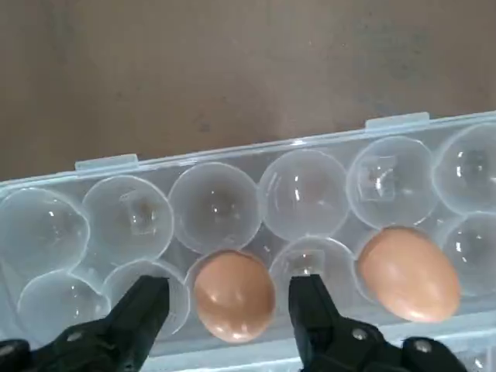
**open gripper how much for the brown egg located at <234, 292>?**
3.9 cm.

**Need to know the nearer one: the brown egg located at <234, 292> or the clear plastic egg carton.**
The brown egg.

